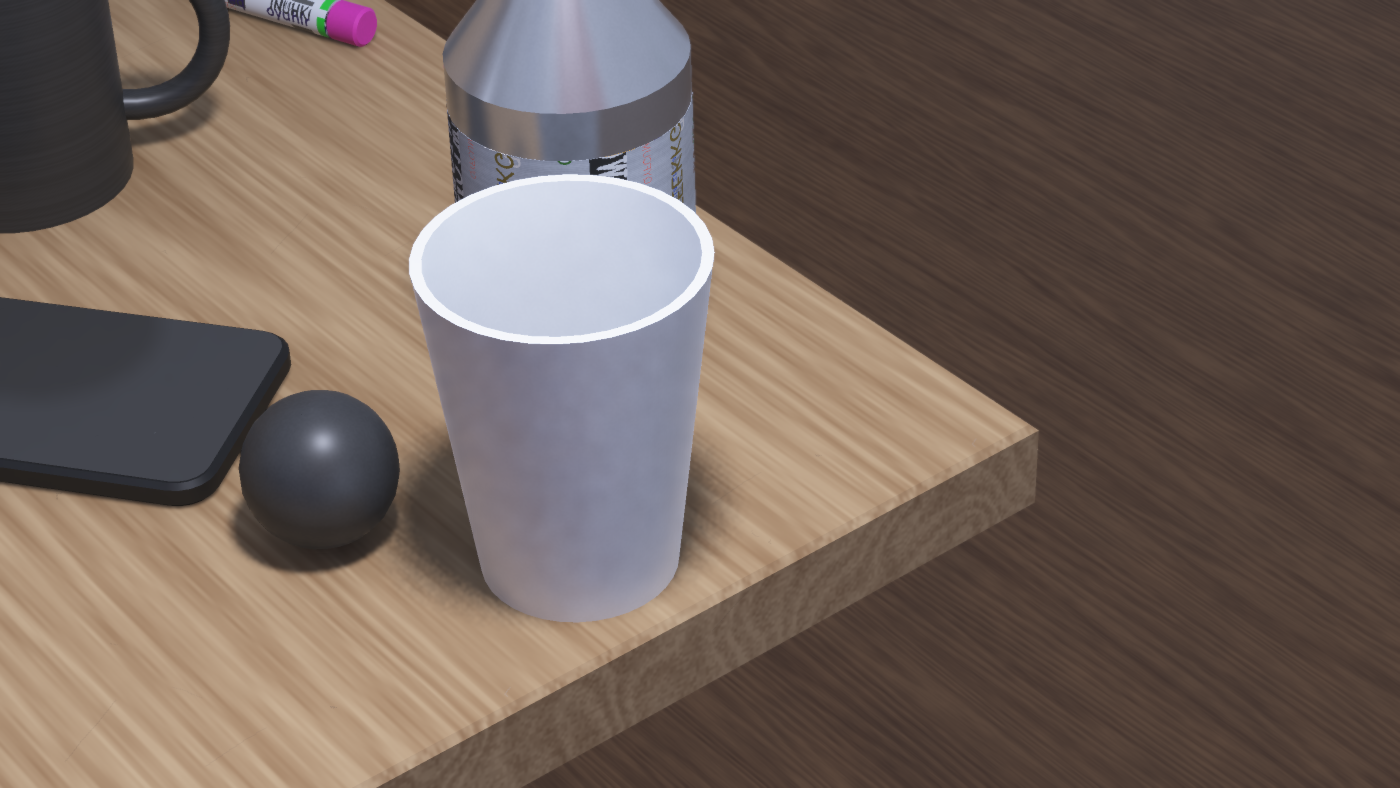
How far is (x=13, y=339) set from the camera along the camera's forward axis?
34.72 inches

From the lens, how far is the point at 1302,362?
90.07 inches

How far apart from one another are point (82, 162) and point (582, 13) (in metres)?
0.220

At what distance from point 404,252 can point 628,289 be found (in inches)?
6.24

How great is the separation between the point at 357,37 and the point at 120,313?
17.5 cm

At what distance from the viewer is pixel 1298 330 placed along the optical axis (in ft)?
7.617

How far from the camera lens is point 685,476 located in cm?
78.0

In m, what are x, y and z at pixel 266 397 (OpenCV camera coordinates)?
(-0.124, 0.001, 0.861)

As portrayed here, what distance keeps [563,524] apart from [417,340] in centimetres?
14.7

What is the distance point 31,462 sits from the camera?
0.834 metres

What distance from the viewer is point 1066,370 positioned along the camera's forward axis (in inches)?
90.02

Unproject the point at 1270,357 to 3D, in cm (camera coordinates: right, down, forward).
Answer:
(43.6, -2.8, 229.4)

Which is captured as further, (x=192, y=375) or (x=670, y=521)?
(x=192, y=375)

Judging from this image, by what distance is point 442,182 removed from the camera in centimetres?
96.1

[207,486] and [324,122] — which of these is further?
[324,122]

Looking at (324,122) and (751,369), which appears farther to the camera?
(324,122)

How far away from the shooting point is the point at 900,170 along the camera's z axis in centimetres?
252.2
